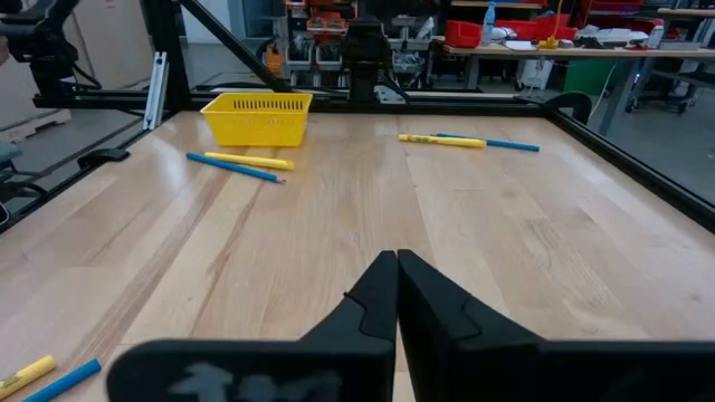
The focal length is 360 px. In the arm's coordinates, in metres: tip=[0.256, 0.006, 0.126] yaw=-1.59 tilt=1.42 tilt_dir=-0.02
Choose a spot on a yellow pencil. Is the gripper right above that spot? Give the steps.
Yellow pencil: at (276, 163)
Where the gripper would land: below the picture
Offset right in the picture ~ -0.120 m
Offset up in the picture ~ 0.358 m
Picture right, in the arm's axes = (cos(yaw), sin(yaw)) = (cos(-1.59), sin(-1.59)) = (-0.019, -1.000)
Picture up, in the arm's axes = (-sin(yaw), cos(yaw)) = (1.000, -0.019)
Move = offset right * picture right + offset up * picture up = -0.120 * (-0.019, -1.000) + 0.358 * (1.000, -0.019) = (0.360, 0.113) m
Target = tip + move = (0.256, 0.006) + (0.360, 0.113) = (0.616, 0.119) m
Length of the move = sqrt(0.360**2 + 0.113**2) = 0.377 m
Lined up (within 0.02 m)? 0.377 >= 0.02, so no
